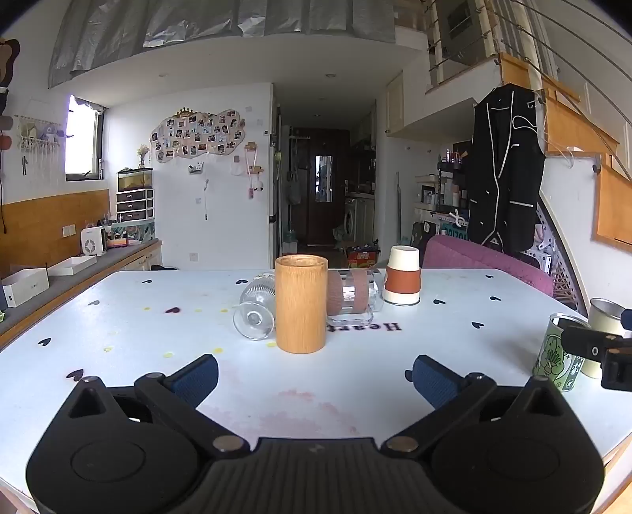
1. To avoid crossing, the arm entering from the image's left edge should take which object, the wooden cup seen at (299,275) or the green mug seen at (556,365)?
the wooden cup
2. Moving from the green mug seen at (556,365) to the wooden cup seen at (299,275), does the horizontal pixel coordinate increase?
no
